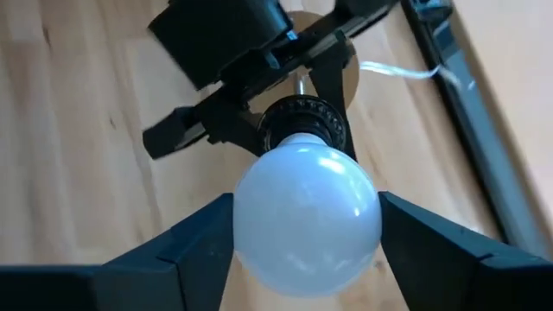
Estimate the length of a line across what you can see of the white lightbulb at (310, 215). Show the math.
Actual span ~ 5.4 cm
Edges: (256, 277), (356, 164)
Apparent span = sqrt((356 - 256)**2 + (277 - 164)**2) = 151 px
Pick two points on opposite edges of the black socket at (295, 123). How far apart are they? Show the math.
Actual span ~ 5.3 cm
Edges: (259, 123), (346, 123)
Apparent span = 346 - 259 = 87 px
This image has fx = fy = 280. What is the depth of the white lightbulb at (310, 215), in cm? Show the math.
Distance from the camera = focal length * actual span / apparent span = 280 * 5.4 / 151 = 10.0 cm
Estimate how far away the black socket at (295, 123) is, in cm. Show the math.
Distance from the camera = focal length * actual span / apparent span = 280 * 5.3 / 87 = 17.1 cm
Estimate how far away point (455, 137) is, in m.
0.441
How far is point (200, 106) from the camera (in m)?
0.179
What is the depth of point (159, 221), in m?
0.316
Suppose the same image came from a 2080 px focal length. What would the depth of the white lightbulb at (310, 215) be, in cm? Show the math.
Distance from the camera = focal length * actual span / apparent span = 2080 * 5.4 / 151 = 74.4 cm
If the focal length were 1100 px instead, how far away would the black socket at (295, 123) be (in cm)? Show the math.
Distance from the camera = focal length * actual span / apparent span = 1100 * 5.3 / 87 = 67.0 cm
